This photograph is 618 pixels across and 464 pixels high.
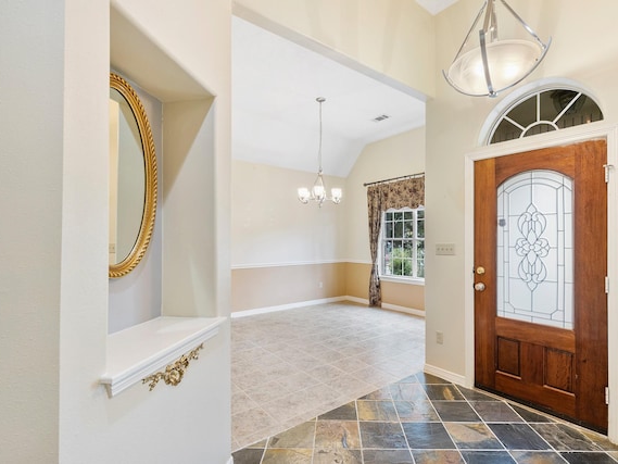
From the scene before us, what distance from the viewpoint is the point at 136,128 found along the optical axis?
157 centimetres

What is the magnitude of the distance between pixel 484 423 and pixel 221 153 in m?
2.59

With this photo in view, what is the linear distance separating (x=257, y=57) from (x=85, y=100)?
9.78 ft

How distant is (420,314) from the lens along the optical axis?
557 cm

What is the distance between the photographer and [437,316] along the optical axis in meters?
3.07

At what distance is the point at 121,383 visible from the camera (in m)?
1.04

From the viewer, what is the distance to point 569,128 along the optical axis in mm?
2228

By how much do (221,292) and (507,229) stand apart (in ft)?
7.65

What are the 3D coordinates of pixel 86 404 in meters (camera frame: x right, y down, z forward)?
(-0.64, 0.50, 0.95)

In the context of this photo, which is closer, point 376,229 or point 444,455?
point 444,455

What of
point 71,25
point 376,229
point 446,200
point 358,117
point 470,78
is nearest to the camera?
point 71,25

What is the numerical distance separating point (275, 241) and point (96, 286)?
5214 mm

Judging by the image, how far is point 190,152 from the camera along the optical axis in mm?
1727

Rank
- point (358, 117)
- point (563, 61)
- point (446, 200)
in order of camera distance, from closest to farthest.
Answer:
point (563, 61), point (446, 200), point (358, 117)

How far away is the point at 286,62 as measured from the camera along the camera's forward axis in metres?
3.62

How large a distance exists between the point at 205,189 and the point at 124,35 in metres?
0.72

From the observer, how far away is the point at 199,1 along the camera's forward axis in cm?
155

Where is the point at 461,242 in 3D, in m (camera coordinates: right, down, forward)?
(1.40, 0.10, 2.85)

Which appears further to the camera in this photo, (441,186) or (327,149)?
(327,149)

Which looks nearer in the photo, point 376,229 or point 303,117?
point 303,117

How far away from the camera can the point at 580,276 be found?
2.18 meters

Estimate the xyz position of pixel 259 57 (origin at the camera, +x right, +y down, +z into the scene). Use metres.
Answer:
(-0.54, -1.91, 3.51)

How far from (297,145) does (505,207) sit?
410cm
